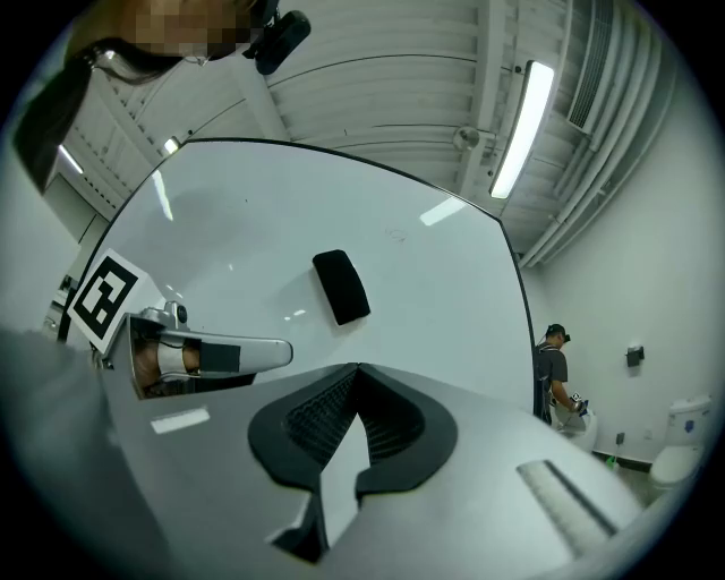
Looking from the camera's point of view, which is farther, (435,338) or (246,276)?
(435,338)

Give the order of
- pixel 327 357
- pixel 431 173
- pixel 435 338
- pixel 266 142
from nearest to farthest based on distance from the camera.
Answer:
pixel 327 357 < pixel 435 338 < pixel 266 142 < pixel 431 173

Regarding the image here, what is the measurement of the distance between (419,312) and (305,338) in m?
0.194

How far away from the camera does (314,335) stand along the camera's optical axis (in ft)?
0.763

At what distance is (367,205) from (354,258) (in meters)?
0.143

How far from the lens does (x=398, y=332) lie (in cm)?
26.8

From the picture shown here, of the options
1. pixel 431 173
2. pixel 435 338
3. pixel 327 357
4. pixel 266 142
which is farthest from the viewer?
pixel 431 173

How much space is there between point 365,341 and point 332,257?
0.136m

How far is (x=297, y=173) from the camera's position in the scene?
33.9cm

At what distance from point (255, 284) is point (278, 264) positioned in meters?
0.048

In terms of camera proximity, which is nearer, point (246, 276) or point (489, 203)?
point (246, 276)

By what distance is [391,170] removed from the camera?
1.421 feet

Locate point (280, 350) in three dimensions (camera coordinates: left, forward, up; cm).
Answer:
(7.3, 13.6, -5.7)

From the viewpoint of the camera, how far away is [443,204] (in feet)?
1.437

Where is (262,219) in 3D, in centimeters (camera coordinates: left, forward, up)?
(18.5, 27.5, 12.2)

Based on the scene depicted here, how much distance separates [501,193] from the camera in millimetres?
1098

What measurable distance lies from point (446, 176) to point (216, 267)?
187.9cm

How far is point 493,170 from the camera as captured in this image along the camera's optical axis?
1164 millimetres

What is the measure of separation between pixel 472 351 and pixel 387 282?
0.222 metres

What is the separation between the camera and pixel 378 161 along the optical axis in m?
1.362

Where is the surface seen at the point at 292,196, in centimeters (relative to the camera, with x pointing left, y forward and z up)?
(14.4, 31.2, 18.3)

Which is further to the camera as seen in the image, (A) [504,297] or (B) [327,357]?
(A) [504,297]

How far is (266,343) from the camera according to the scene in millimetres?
128
